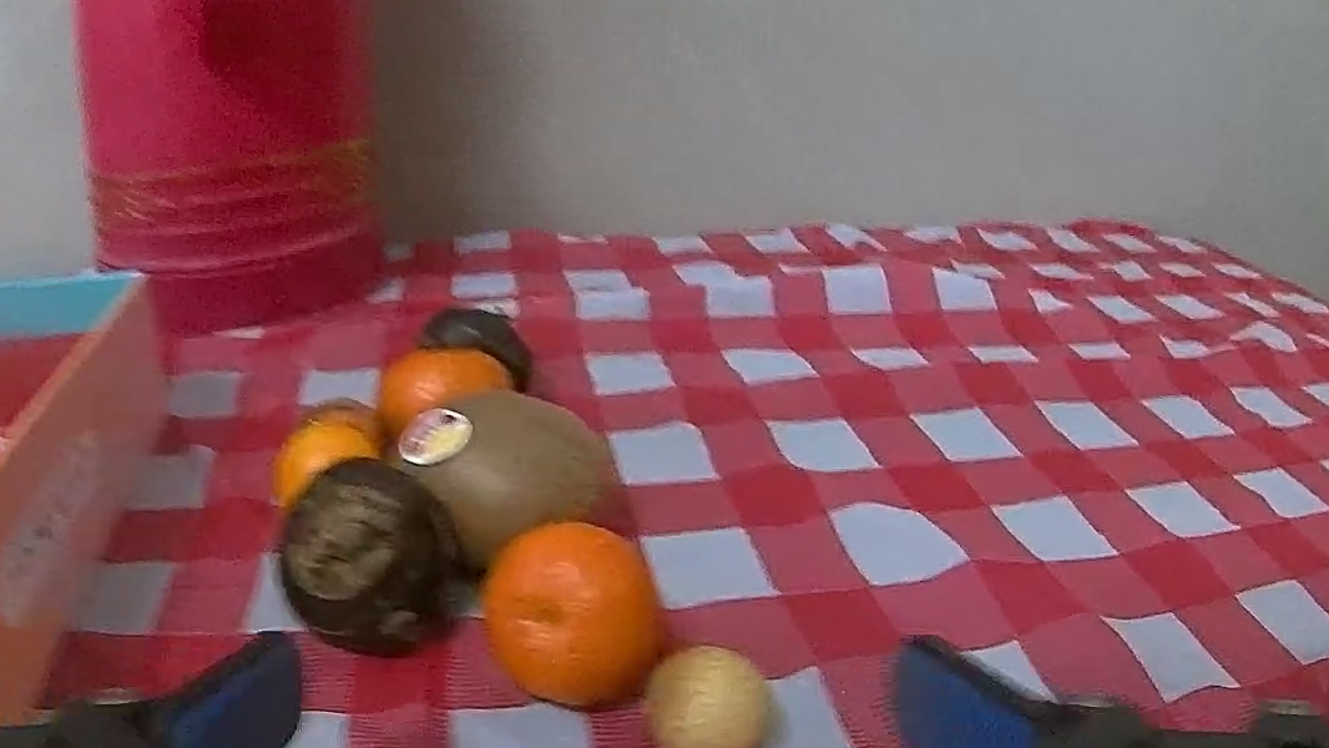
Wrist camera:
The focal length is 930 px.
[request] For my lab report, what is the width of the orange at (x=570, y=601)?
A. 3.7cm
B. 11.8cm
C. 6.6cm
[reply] A
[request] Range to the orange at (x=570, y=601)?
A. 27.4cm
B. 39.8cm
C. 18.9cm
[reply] C
